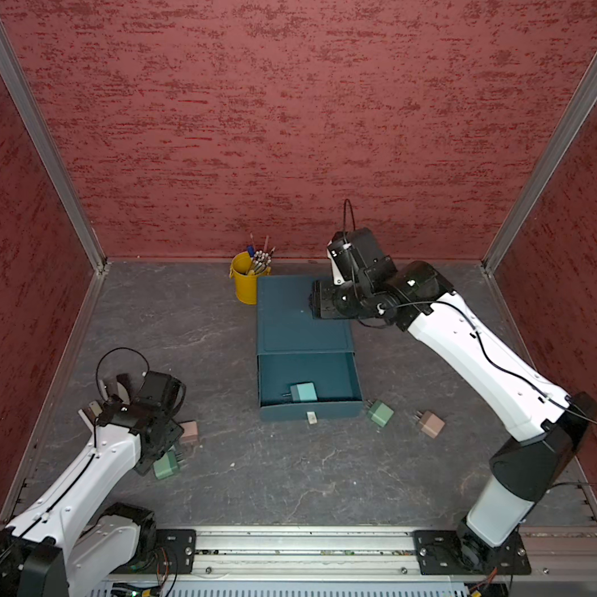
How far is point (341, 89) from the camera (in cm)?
87.1
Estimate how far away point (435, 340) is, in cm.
50.4
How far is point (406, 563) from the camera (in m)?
0.749
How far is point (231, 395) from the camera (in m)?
0.959
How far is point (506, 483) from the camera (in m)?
0.504
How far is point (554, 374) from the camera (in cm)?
100.1
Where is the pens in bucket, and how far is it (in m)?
(262, 259), 1.004 m
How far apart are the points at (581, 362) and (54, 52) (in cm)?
129.3
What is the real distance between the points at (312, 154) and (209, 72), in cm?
29.4
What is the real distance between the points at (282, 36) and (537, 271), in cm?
83.8
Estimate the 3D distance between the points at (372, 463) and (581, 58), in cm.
94.0
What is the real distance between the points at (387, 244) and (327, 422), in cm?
57.3
